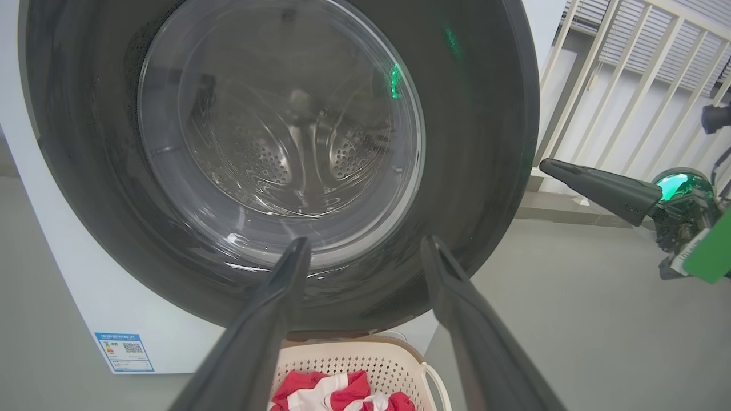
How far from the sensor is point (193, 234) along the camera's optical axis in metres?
0.34

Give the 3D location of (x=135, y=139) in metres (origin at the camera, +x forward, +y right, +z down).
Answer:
(0.286, -0.244, -0.063)

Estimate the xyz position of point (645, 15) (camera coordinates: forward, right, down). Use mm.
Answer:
(1140, 1239, -815)

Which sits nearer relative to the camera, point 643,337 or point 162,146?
point 162,146

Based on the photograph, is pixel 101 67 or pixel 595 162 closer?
pixel 101 67

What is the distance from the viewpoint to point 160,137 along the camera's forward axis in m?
0.30

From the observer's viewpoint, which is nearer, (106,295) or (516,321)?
(106,295)

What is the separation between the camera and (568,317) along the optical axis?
2.603ft

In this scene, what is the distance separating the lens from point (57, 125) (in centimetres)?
22.9

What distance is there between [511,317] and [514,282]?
0.17m

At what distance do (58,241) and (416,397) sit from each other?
54.3cm

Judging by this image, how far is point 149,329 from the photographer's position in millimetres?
414

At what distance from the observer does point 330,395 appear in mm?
457

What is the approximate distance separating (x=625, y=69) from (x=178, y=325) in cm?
190.7

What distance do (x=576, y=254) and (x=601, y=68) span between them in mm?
896

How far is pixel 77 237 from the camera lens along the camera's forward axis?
324 mm

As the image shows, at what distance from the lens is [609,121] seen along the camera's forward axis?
4.487 ft
